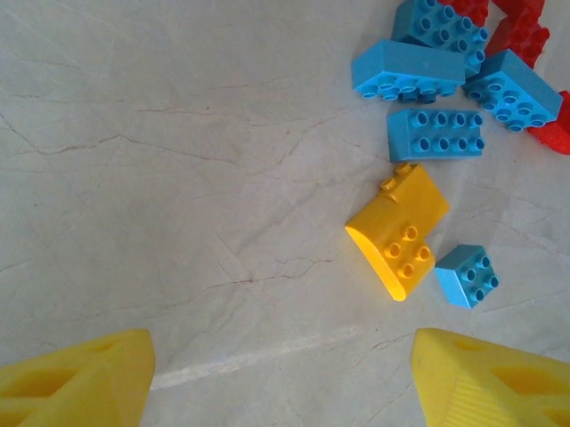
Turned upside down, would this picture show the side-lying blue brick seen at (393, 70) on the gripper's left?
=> yes
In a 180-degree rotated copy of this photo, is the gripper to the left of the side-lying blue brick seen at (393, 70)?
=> no
